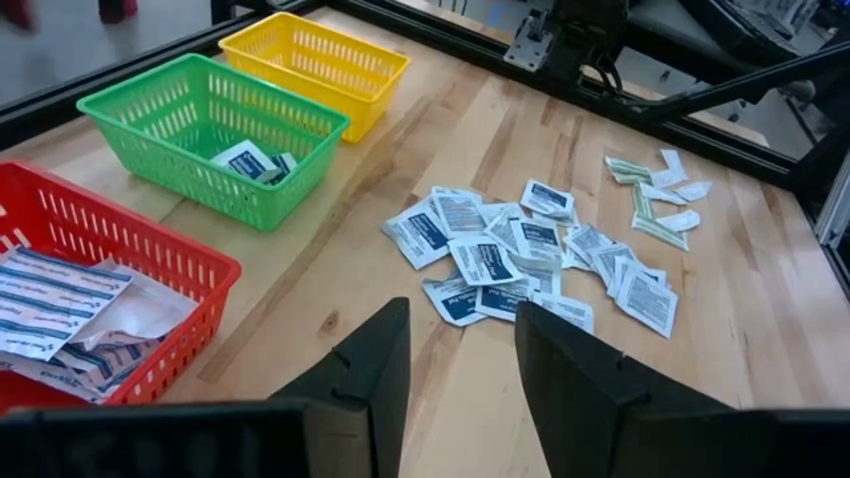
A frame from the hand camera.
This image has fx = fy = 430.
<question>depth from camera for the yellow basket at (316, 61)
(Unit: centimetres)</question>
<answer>roughly 47.5 cm</answer>
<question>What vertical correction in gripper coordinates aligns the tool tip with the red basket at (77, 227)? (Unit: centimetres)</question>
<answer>down by 2.1 cm</answer>
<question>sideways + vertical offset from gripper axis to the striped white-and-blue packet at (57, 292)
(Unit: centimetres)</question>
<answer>left by 20.2 cm / down by 4.4 cm</answer>
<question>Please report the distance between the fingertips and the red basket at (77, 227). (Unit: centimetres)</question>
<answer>roughly 25.7 cm</answer>
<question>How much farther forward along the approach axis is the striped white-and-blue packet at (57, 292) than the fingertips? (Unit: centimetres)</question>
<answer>roughly 10.1 cm</answer>
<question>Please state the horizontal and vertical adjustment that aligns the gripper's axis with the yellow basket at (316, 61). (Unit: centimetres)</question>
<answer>left by 13.6 cm / up by 8.2 cm</answer>
